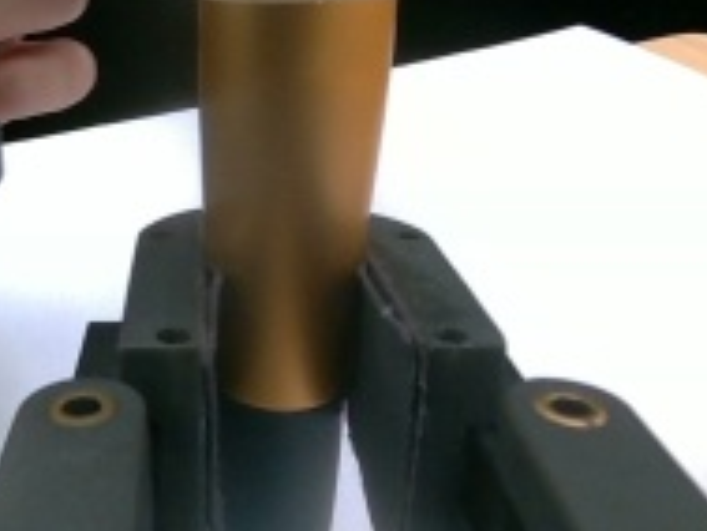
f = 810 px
Query: Where along the depth axis is point 316,259, counting from the camera? Report lengths in centimetres.
Result: 8.5
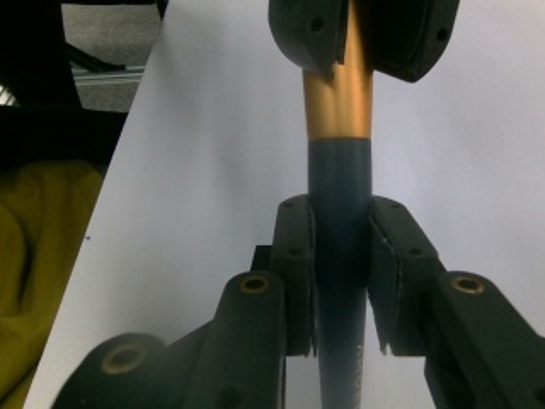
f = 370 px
Query: Where along the depth axis is point 486,86, counting from the camera? Report lengths in centimetres.
Result: 23.7
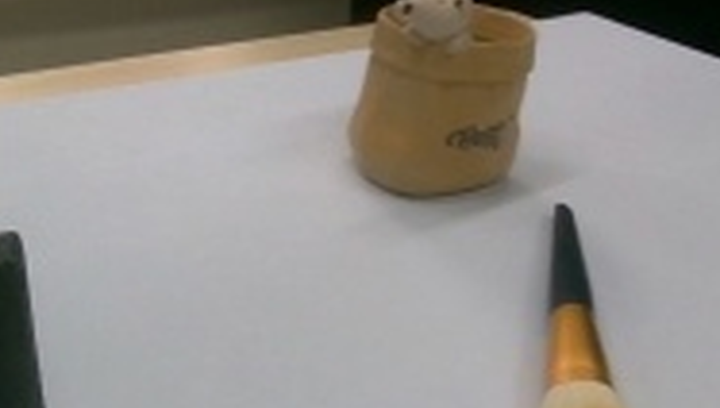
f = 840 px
Query: Where along the depth axis is point 571,263, counting from the camera? Report lengths in centimetres.
Result: 33.2
